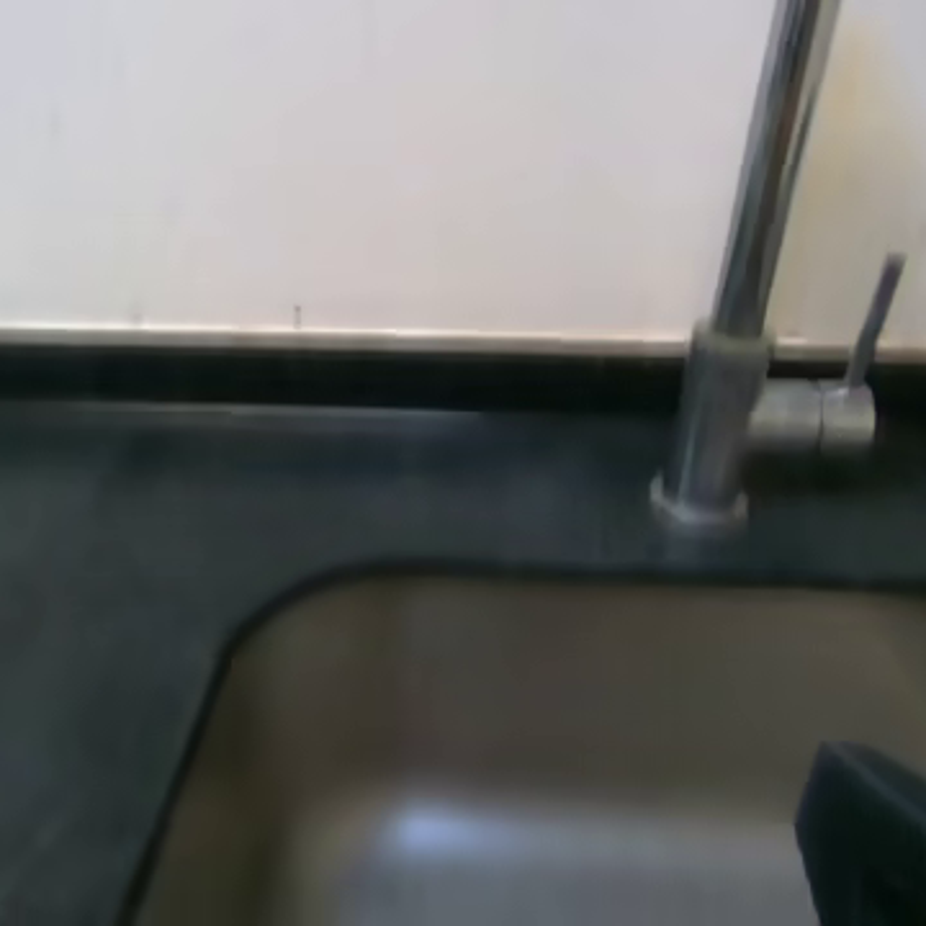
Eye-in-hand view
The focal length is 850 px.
Compared with the fingertips, the faucet seen at <747, 410> sits off to the side by one hundred seventy-six millimetres right.
